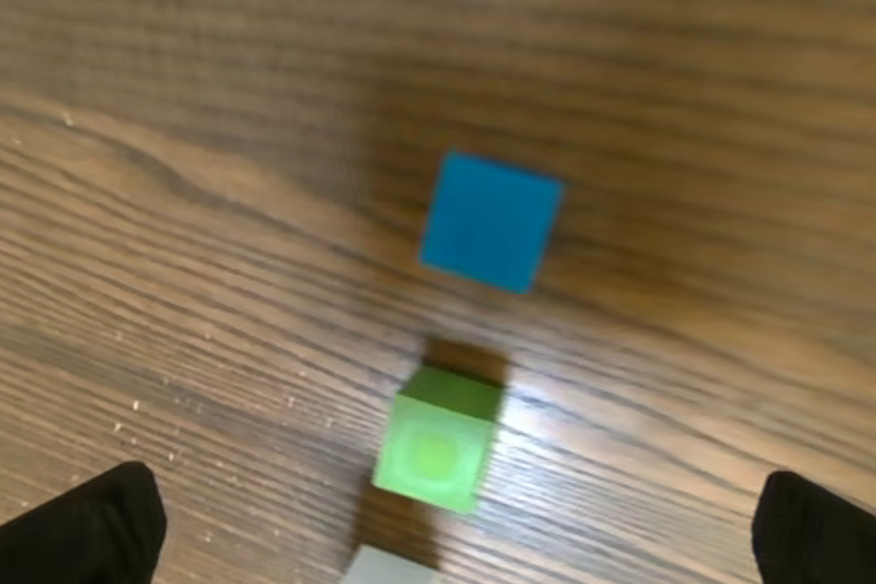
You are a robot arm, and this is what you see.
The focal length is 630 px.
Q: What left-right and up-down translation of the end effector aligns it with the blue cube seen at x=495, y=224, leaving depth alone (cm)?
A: 0.8 centimetres to the right and 2.3 centimetres up, then it's aligned.
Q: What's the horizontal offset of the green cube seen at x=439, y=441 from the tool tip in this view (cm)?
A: 0.4 centimetres to the left or so.
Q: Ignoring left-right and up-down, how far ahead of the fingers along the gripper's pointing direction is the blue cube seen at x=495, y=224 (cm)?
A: It's 6.2 centimetres.
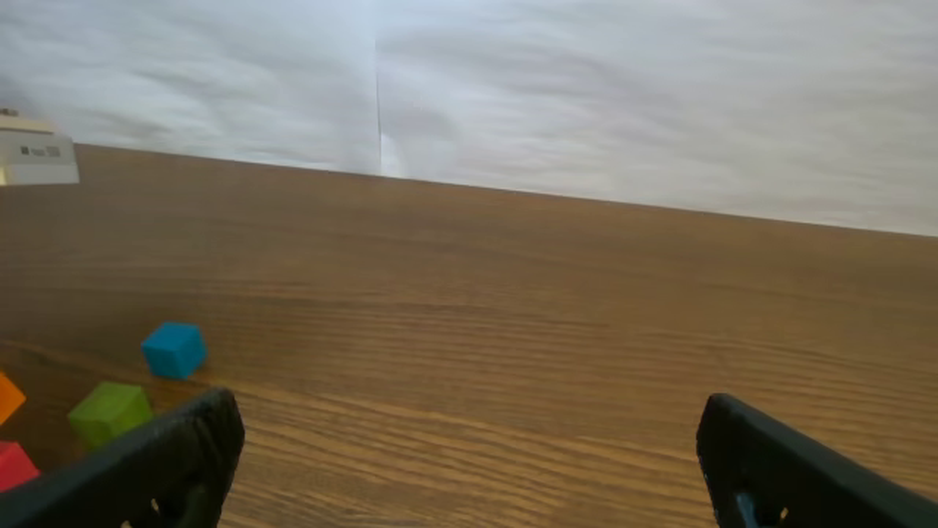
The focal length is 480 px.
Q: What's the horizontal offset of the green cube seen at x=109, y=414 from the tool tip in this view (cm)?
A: 20.5 centimetres to the left or so.
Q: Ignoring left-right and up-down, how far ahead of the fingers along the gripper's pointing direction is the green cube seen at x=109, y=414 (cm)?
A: It's 12.1 centimetres.
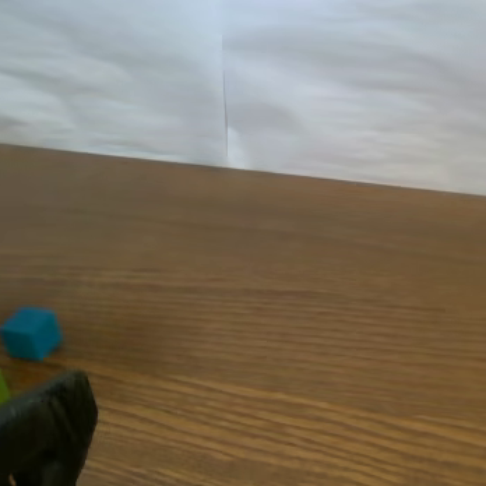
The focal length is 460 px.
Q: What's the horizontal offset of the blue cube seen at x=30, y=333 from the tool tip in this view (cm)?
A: 20.0 centimetres to the left or so.
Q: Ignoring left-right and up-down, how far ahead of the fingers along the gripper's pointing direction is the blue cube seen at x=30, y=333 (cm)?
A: It's 17.9 centimetres.
